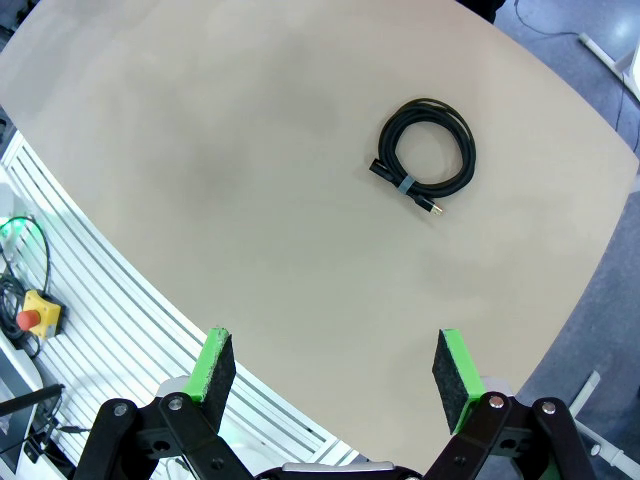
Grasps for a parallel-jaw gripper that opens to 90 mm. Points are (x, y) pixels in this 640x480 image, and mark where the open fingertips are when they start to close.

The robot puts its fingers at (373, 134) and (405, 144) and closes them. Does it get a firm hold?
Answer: Yes

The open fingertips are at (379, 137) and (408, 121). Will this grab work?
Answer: No

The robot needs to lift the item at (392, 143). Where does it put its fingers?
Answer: [[379, 120], [408, 139]]

